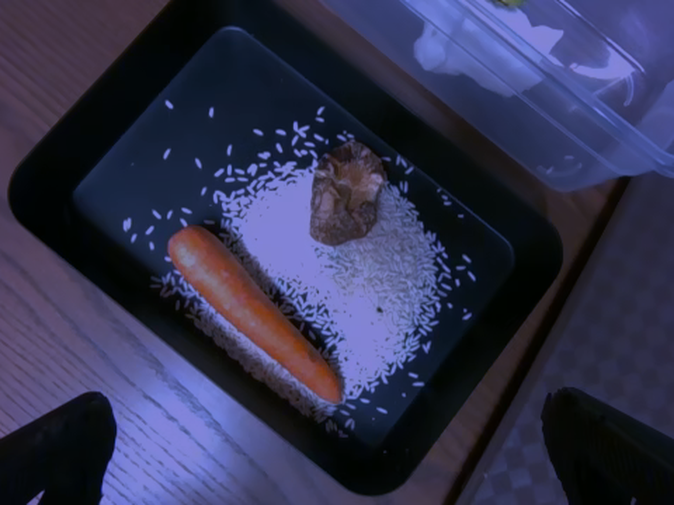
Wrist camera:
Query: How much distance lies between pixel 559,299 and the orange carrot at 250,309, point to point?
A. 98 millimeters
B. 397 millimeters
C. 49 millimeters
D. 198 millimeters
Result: D
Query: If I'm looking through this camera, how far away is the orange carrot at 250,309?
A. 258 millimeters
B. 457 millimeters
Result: A
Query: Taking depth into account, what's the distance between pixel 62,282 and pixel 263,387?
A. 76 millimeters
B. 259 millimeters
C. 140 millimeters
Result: C
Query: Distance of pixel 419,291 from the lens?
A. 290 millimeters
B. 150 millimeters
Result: A
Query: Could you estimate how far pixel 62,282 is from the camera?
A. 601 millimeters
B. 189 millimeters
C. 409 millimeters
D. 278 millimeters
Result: D
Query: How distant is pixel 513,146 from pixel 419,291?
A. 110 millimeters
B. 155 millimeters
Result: A
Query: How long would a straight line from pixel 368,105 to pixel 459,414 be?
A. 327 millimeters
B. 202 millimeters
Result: B
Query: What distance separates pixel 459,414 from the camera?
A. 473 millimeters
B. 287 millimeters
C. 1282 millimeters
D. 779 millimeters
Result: B
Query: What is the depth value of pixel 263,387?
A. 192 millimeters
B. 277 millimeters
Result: B
